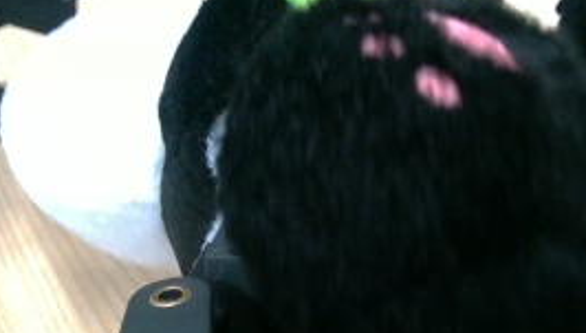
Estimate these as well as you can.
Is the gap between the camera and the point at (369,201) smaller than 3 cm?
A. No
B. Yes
A.
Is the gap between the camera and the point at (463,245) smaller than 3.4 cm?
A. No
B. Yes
A.
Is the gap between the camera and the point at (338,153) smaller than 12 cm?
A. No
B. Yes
B.
